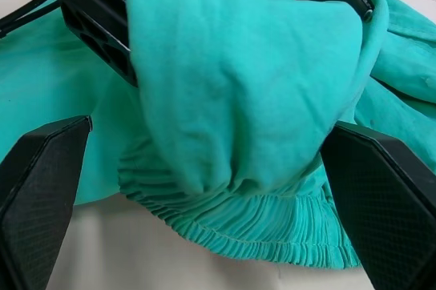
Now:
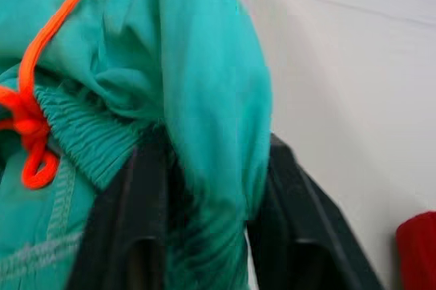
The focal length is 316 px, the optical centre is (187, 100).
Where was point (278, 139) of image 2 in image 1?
on the gripper
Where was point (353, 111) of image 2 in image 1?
out of view
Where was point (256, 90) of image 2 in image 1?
moved
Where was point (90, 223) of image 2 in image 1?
on the gripper
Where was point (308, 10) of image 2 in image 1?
out of view
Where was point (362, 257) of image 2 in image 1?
on the gripper
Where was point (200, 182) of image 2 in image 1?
moved
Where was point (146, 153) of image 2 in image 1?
on the gripper
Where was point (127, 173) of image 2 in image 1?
on the gripper
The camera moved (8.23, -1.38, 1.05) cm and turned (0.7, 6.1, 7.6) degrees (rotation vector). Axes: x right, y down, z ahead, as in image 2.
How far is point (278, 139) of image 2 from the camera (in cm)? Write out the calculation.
Match in image 1: it moves with the camera, so can't triangulate
Depth by eye ≈ 7.2 cm
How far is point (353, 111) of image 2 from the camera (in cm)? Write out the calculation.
Match in image 1: out of view, so can't triangulate
Depth by eye ≈ 17.9 cm
